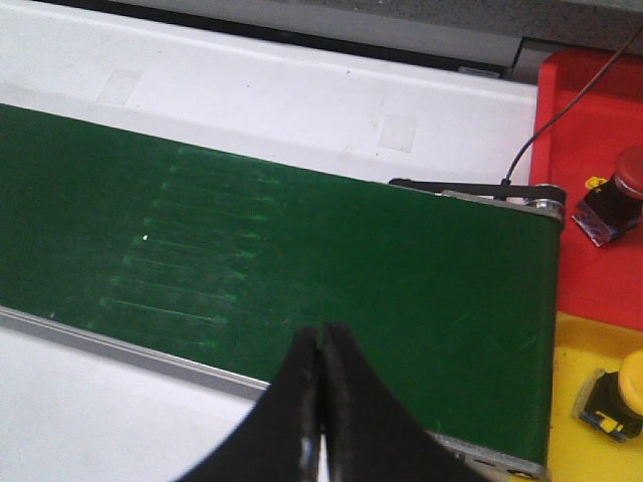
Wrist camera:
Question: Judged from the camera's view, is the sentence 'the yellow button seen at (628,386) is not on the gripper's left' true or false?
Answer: true

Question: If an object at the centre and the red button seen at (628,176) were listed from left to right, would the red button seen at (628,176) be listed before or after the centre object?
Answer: after

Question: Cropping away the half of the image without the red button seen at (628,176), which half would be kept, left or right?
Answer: right

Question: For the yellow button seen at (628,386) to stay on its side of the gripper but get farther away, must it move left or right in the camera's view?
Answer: right

